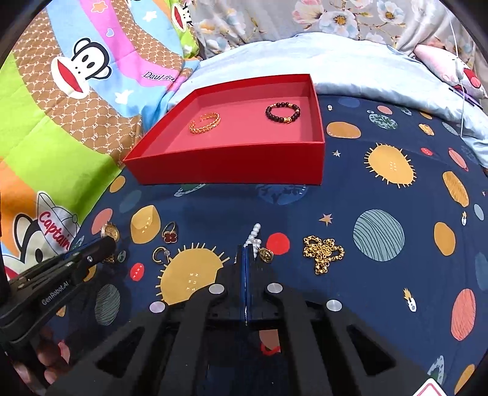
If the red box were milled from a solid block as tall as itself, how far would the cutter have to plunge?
49 mm.

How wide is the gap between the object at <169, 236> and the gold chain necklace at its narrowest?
119 mm.

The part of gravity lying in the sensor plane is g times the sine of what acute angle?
42 degrees.

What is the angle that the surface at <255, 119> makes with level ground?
0 degrees.

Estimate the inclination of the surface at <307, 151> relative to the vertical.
0 degrees.

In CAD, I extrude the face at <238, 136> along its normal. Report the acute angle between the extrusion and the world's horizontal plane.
89 degrees.

